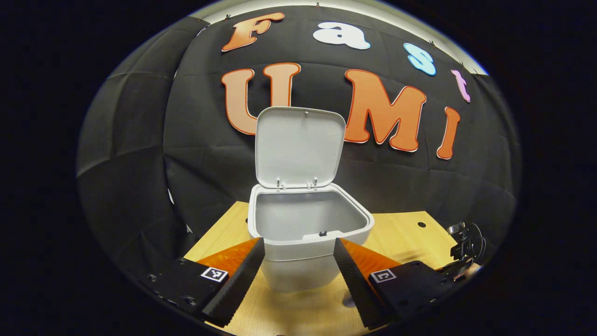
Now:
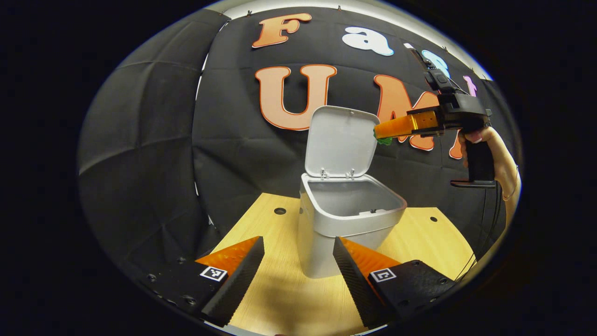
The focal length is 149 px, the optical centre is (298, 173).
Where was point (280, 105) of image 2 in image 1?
[244, 109]
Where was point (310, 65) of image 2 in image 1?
[274, 64]
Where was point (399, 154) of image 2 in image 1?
[378, 157]
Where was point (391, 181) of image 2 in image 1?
[370, 187]
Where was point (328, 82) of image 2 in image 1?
[291, 81]
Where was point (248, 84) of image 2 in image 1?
[215, 89]
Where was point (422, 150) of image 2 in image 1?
[405, 152]
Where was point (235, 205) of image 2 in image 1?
[209, 213]
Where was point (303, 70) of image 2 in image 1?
[266, 70]
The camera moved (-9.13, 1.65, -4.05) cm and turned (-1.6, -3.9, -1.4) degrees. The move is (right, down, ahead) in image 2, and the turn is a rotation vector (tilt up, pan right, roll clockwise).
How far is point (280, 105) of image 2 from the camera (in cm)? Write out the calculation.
Same point in image 1: (244, 109)
Lens distortion: too large to triangulate
Depth ≈ 54.0 cm
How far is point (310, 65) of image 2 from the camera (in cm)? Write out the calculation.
Same point in image 1: (274, 64)
Lens distortion: too large to triangulate
Depth ≈ 42.9 cm
